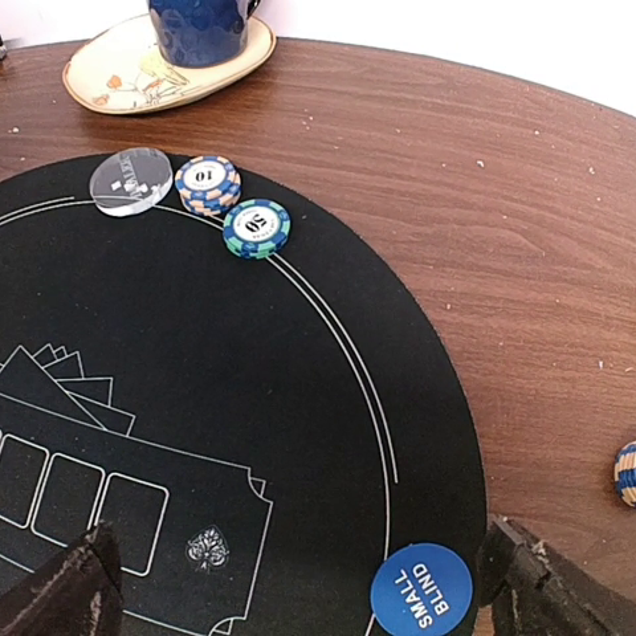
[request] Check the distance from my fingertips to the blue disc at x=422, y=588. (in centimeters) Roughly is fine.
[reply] approximately 12 cm
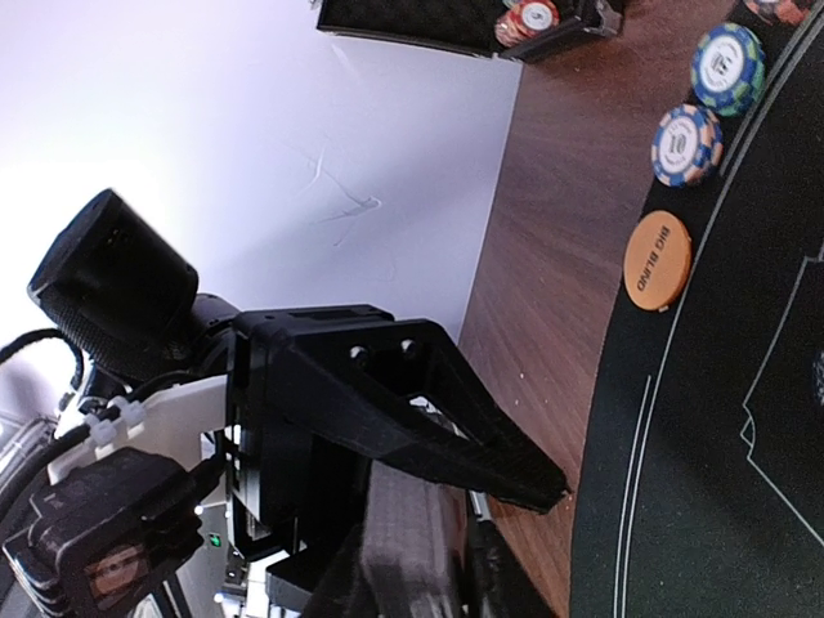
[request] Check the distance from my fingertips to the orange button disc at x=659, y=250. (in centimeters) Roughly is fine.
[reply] approximately 17 cm
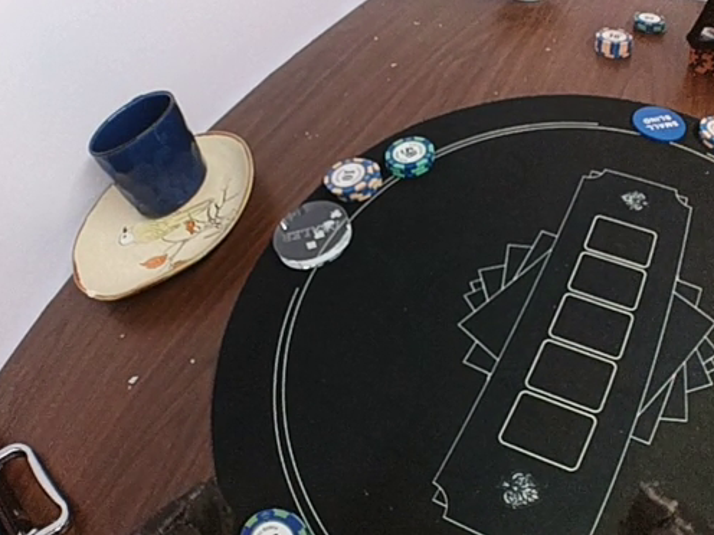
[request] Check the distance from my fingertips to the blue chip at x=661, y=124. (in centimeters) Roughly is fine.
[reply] approximately 39 cm
